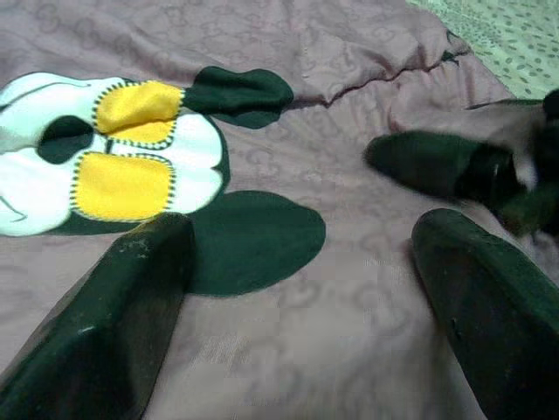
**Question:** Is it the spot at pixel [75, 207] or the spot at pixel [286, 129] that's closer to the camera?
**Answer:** spot at pixel [75, 207]

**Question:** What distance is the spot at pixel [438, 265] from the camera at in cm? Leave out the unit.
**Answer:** 8.4

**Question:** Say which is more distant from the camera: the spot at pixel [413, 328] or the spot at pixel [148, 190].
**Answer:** spot at pixel [148, 190]

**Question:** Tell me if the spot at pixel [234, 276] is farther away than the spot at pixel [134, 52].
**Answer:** no

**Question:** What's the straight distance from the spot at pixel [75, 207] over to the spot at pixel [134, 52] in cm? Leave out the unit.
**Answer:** 9.0

